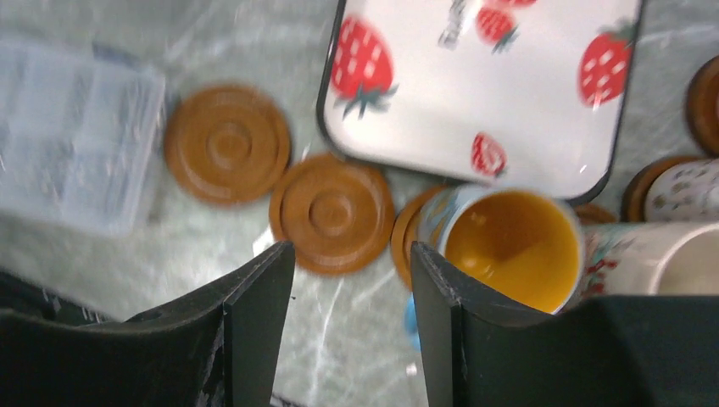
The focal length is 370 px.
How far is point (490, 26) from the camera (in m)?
0.33
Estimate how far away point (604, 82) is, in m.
0.33
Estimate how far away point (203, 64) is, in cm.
33.0
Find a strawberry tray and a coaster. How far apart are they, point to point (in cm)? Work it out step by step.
Strawberry tray: at (472, 89), depth ~ 33.4 cm
Coaster: at (331, 203), depth ~ 32.7 cm
Gap in the image plane ~ 16.4 cm
Depth gap = 33.4 - 32.7 = 0.7 cm
Total distance = sqrt(gap in the image plane**2 + depth gap**2) = sqrt(16.4**2 + 0.7**2) = 16.4 cm
